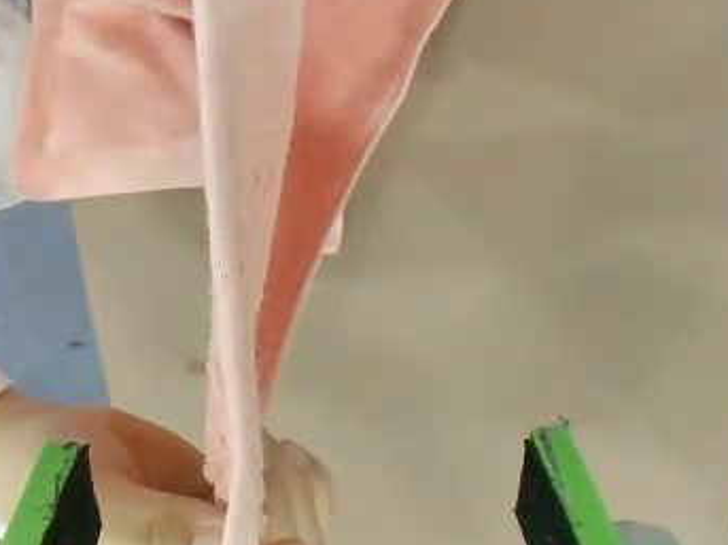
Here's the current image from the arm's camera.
The point at (724, 497) is at a depth of 624 millimeters.
The depth of the point at (599, 187) is 567 millimeters.
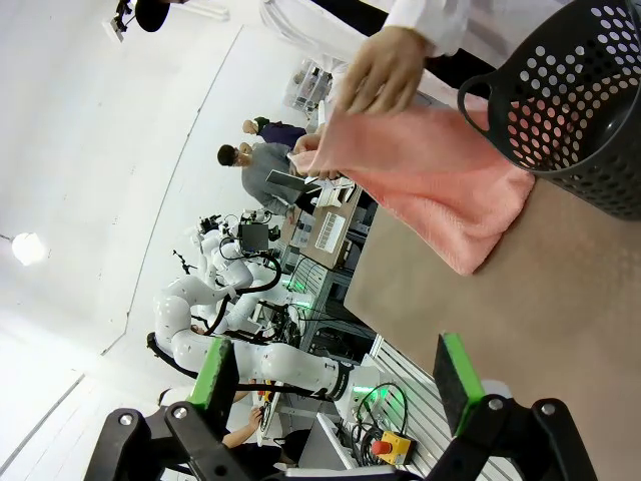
The point at (34, 256) is at a depth of 3395 millimeters.
The depth of the point at (556, 324) is 434 millimeters.
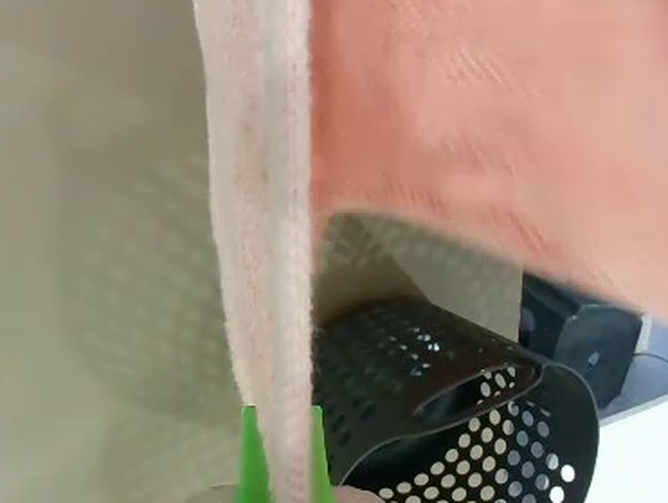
The point at (508, 274) is at a depth of 652 millimeters.
The depth of the point at (485, 438) is 615 millimeters.
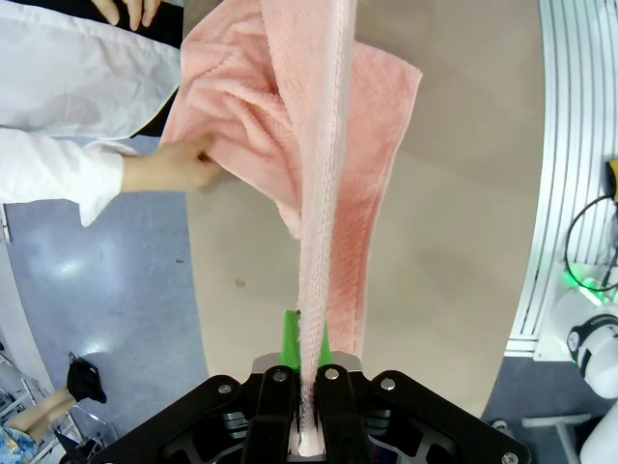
The point at (404, 341) is at a depth of 585 millimeters.
The depth of the point at (557, 158) is 549 millimeters.
